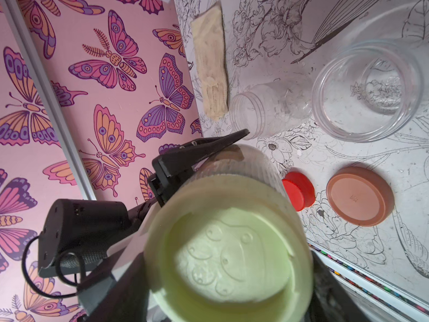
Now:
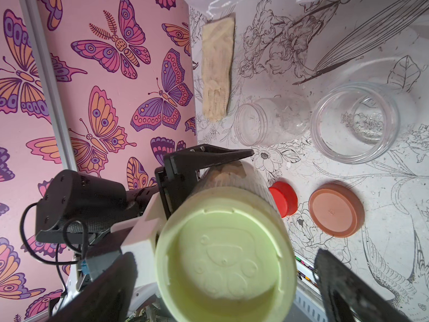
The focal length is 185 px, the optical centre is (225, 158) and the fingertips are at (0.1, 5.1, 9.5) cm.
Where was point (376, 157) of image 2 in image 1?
[398, 129]
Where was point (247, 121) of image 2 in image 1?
[245, 113]
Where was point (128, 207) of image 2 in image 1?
[131, 225]
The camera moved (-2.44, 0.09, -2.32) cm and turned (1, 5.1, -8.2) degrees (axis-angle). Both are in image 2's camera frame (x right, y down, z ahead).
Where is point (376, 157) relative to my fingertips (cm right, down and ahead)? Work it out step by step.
Same point in image 1: (398, 129)
Lens distortion: small
Corrected for the turn = (398, 129) rotated by (-1, -5.1, 8.2) degrees = (371, 156)
Disparity in x = 371 − 376 = -5 px, too small to triangulate
Depth by eye ≈ 18.9 cm
Right of the camera = (x − centre x) × depth ÷ focal length = (376 − 225) × 18.9 ÷ 185 = 15.4 cm
Down from the camera = (y − centre y) × depth ÷ focal length = (157 − 158) × 18.9 ÷ 185 = -0.1 cm
From the fingertips = (right, down, depth) − fingertips = (15.4, -0.1, 18.9) − (0.1, 5.1, 9.5) = (15.3, -5.2, 9.4) cm
Between the fingers? no
